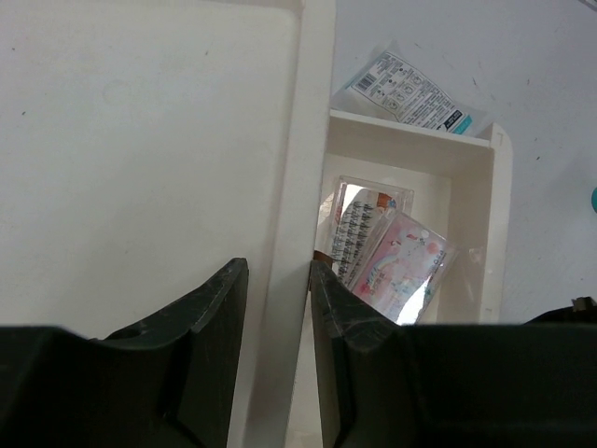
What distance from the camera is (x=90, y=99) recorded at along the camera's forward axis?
0.554ft

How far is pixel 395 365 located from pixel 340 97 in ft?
1.282

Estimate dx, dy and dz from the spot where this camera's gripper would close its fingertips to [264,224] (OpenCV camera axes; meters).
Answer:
(-0.006, -0.018, 0.006)

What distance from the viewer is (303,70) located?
0.526 feet

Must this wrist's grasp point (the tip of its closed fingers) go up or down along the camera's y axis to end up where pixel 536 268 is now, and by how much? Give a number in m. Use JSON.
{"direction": "down", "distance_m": 0.026}

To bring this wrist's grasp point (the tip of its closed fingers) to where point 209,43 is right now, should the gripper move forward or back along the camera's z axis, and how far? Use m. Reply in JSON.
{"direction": "forward", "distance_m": 0.023}

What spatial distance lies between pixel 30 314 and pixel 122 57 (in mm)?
122

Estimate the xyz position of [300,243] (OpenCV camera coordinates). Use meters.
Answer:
(0.004, 0.006, 0.147)

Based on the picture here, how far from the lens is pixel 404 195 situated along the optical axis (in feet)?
1.025

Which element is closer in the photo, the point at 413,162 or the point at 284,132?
the point at 284,132

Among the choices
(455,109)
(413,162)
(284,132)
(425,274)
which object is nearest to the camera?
(284,132)

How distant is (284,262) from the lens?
0.477 feet

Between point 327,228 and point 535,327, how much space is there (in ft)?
0.895

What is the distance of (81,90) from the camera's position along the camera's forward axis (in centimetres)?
17.0

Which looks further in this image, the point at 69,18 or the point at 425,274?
the point at 425,274

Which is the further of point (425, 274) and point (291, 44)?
point (425, 274)

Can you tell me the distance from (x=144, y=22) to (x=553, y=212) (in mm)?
419

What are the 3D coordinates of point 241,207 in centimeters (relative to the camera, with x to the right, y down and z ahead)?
(-2.2, -0.9, 15.8)

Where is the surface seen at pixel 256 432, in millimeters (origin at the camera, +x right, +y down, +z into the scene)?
(-13, 77, 136)

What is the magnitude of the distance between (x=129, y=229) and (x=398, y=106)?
0.300 m

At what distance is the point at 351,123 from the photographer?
0.265 m

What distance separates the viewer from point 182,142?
164 mm

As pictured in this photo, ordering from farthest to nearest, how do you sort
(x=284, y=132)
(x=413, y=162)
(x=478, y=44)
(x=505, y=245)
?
(x=478, y=44), (x=413, y=162), (x=505, y=245), (x=284, y=132)

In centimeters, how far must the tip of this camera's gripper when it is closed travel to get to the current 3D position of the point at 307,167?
4.4

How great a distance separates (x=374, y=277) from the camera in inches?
10.90

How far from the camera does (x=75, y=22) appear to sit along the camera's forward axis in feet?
0.576

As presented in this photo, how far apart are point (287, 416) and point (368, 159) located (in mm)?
229
